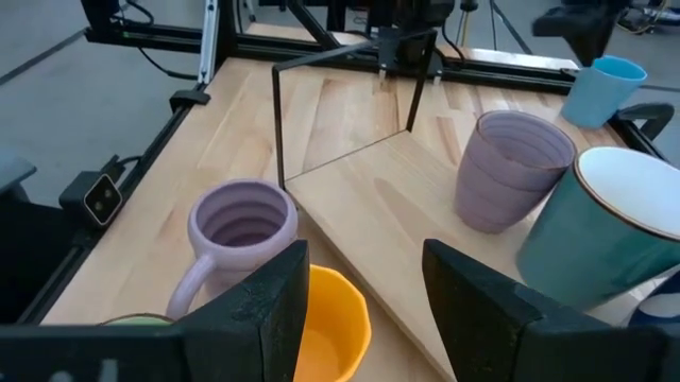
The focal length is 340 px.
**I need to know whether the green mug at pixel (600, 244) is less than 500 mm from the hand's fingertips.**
yes

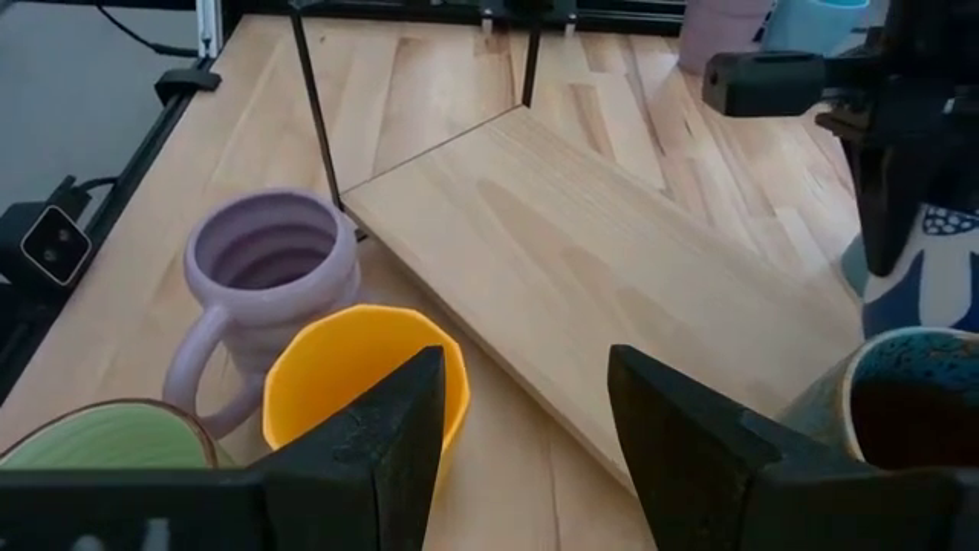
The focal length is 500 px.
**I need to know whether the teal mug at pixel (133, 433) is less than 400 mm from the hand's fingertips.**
yes

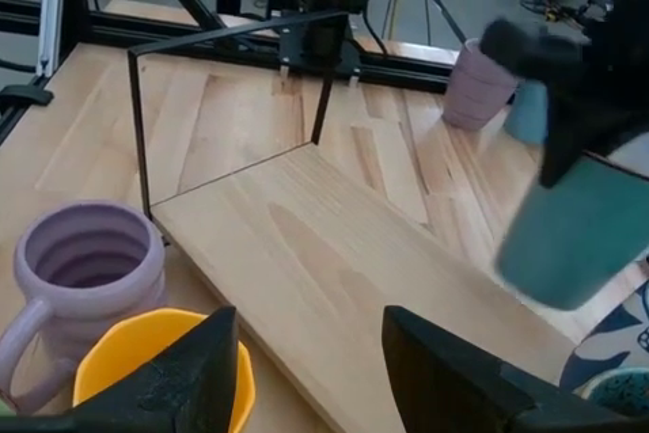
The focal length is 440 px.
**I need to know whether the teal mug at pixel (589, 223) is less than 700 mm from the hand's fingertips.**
yes

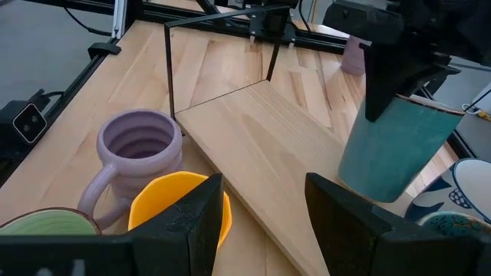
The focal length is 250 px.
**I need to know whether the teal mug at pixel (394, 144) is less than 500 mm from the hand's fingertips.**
yes

